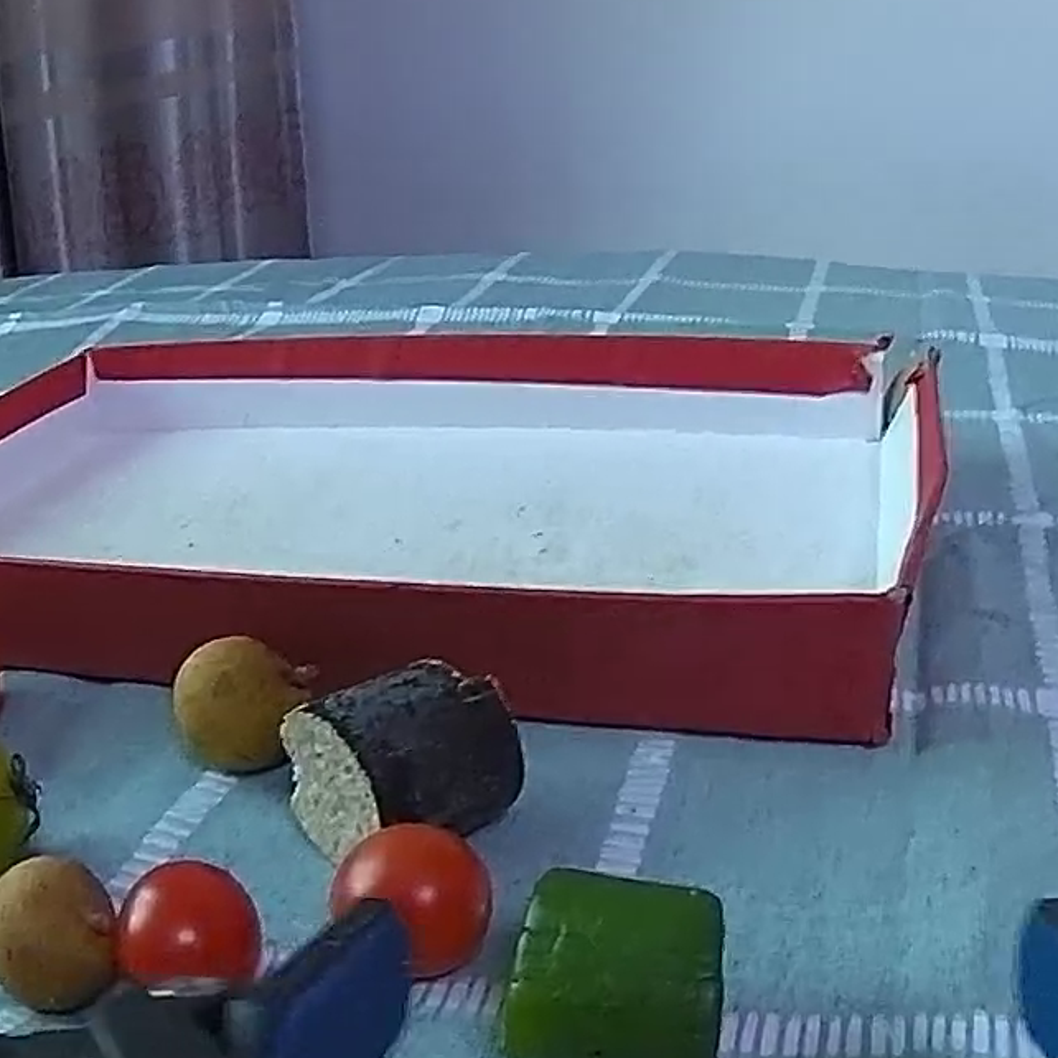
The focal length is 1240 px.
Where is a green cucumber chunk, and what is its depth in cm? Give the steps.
Position in the image: (615, 1004)
Edge pixels: (507, 969), (724, 1001)
Span in the image = √((724 - 507)² + (1001 - 969)²) = 219 px
True span ≈ 3.1 cm
Depth = focal length · true span / span in the image = 1240 · 3.1 / 219 = 17.6 cm
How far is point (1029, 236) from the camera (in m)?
1.09
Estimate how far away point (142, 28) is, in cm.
113.6
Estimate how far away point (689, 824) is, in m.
0.23
